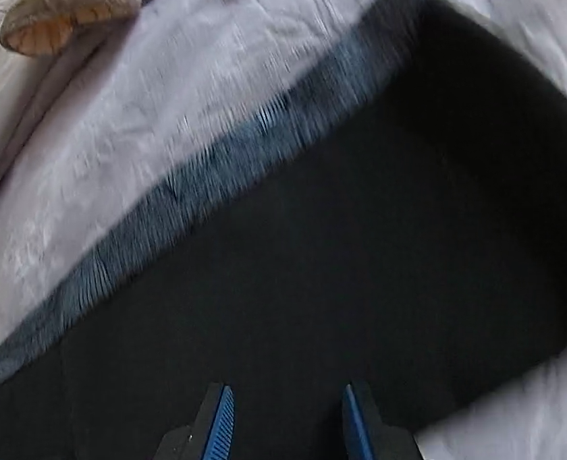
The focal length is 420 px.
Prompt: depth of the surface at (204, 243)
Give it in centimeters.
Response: 19.3 centimeters.

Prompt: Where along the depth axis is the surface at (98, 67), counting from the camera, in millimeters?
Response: 325 millimeters.

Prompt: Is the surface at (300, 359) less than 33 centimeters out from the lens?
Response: Yes.

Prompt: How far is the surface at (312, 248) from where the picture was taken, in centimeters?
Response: 16.2 centimeters.

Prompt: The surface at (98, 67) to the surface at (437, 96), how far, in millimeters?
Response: 303 millimeters.

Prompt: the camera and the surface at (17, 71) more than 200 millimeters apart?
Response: Yes.

